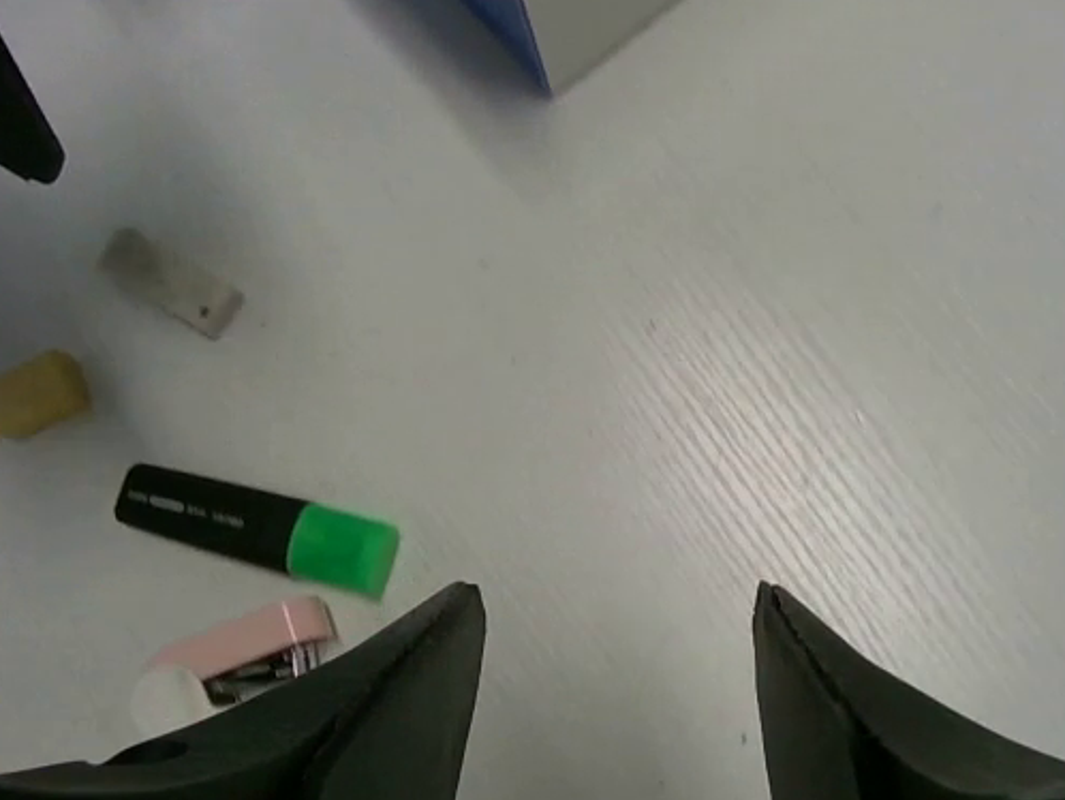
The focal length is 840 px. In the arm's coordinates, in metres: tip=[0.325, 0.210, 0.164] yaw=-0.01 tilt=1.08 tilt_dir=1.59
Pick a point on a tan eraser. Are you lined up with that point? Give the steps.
Tan eraser: pixel (41, 392)
Spot straight below the gripper: (660, 640)
Offset right in the picture ~ -0.234 m
Offset up in the picture ~ 0.091 m
Picture right, in the arm's axes = (cos(yaw), sin(yaw)) = (cos(-0.01), sin(-0.01)) = (1.000, -0.010)
Picture up, in the arm's axes = (-sin(yaw), cos(yaw)) = (0.010, 1.000)
Move = offset right * picture right + offset up * picture up = -0.234 * (1.000, -0.010) + 0.091 * (0.010, 1.000) = (-0.233, 0.093) m
Target = tip + move = (0.325, 0.210) + (-0.233, 0.093) = (0.092, 0.303) m
Distance to move = sqrt((-0.233)**2 + 0.093**2) = 0.251 m
Lined up (within 0.02 m)? 0.251 >= 0.02, so no
